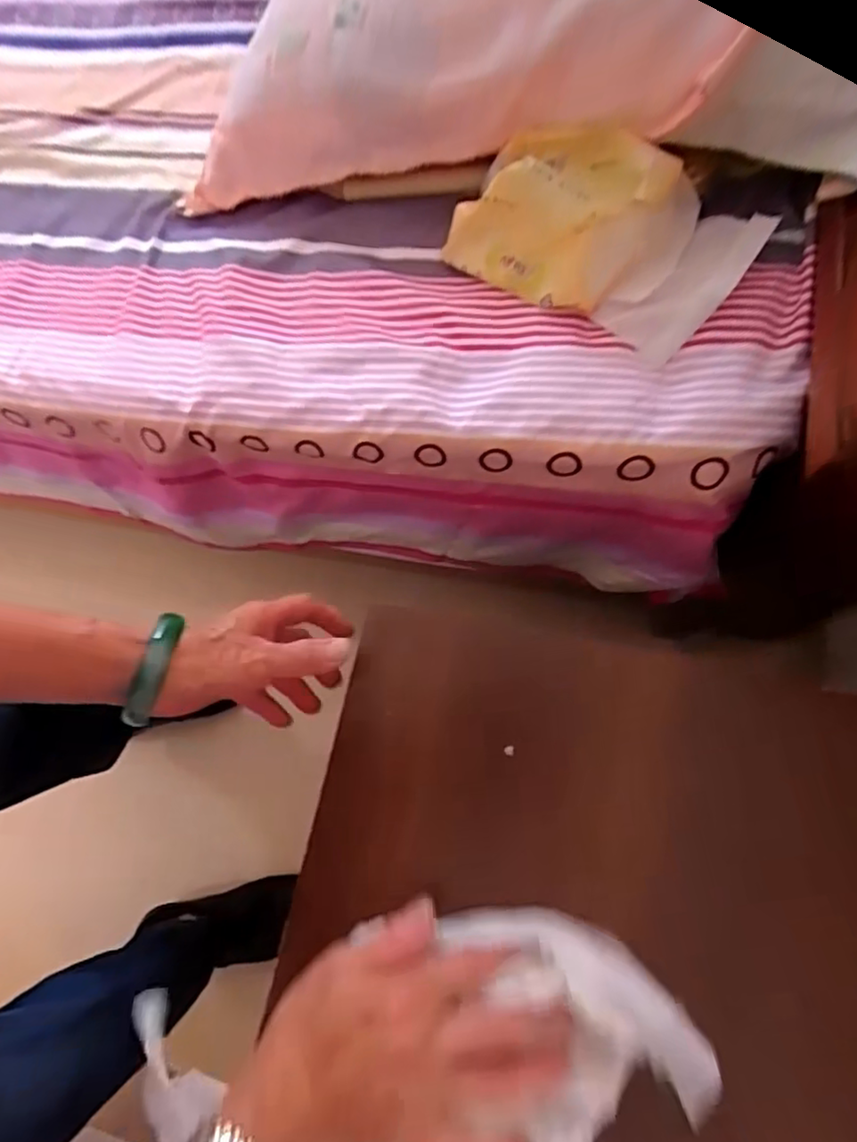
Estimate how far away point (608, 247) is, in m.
0.363
